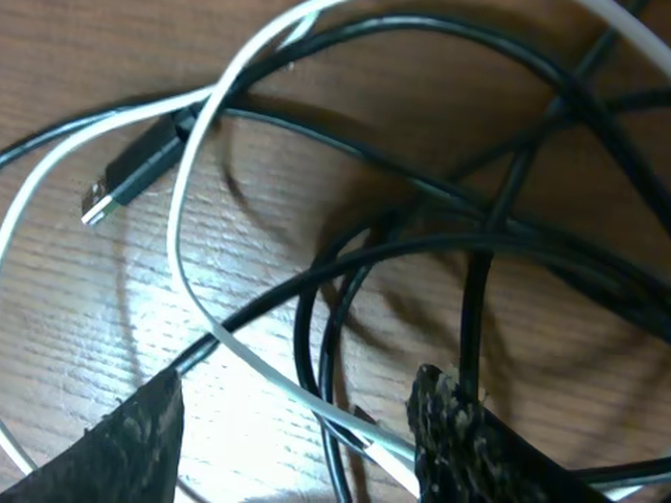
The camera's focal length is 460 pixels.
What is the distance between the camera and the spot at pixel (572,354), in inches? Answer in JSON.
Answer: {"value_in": 5.6}
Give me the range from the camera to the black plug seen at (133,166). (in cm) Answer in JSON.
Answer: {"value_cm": 13.2}
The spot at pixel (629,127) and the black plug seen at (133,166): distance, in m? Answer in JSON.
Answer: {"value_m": 0.140}
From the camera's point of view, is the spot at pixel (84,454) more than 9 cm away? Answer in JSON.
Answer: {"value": false}
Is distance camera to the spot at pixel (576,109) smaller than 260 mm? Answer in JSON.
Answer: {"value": true}
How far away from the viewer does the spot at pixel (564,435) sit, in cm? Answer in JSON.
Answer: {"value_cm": 14.7}
